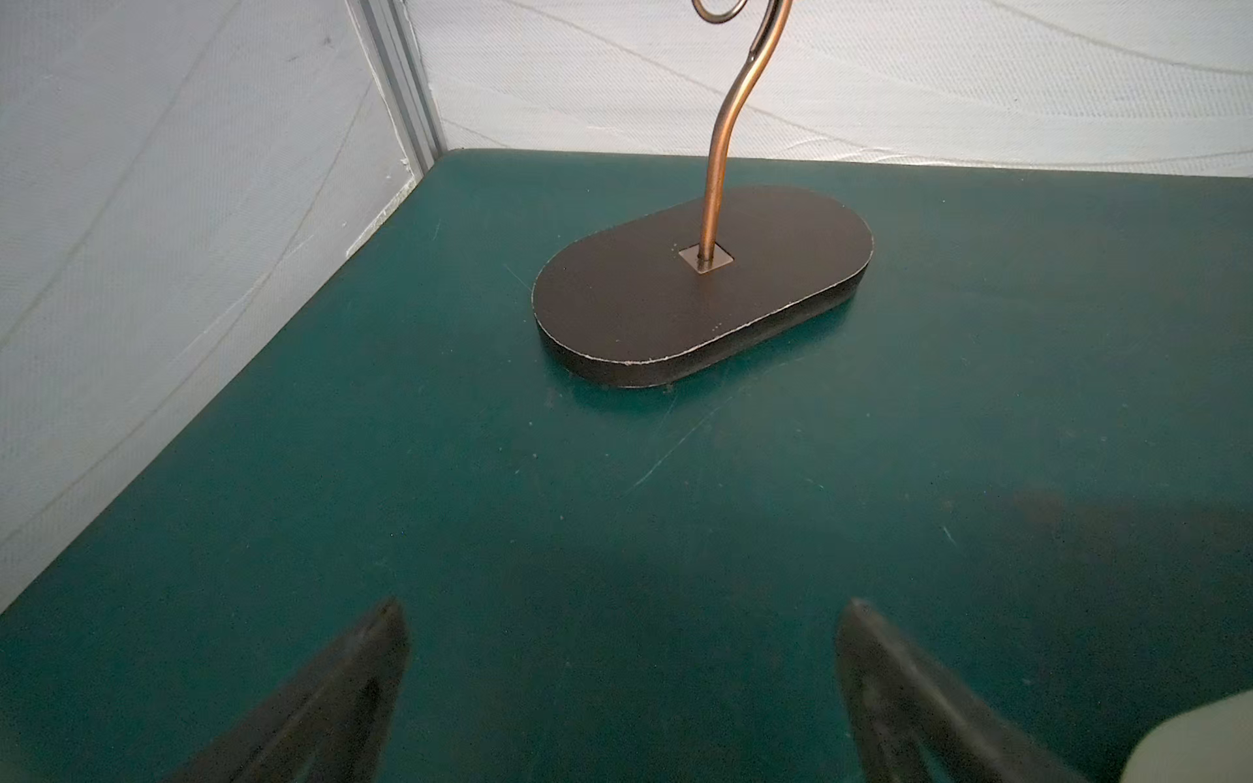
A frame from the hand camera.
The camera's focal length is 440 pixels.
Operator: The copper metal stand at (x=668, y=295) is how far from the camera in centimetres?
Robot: 24.7 centimeters.
